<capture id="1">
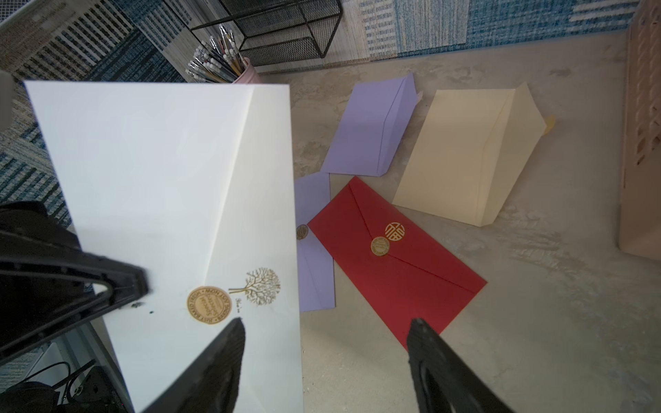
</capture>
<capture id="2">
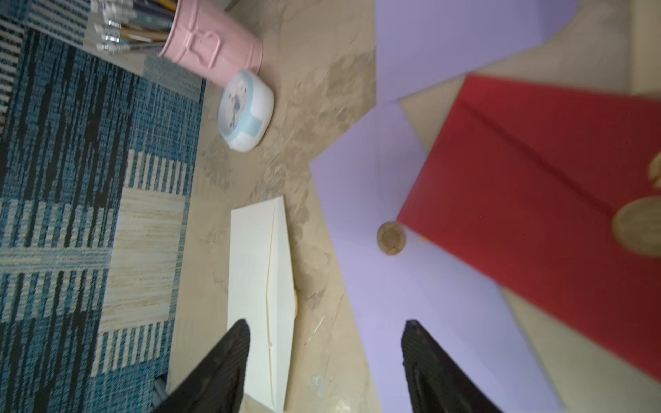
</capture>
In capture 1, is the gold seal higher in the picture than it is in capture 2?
no
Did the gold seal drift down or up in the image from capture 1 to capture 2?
up
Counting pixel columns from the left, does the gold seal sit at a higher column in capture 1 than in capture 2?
no
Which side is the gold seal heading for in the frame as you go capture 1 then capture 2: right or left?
right
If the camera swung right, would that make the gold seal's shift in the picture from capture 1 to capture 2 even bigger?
no
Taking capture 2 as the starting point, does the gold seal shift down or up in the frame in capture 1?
down
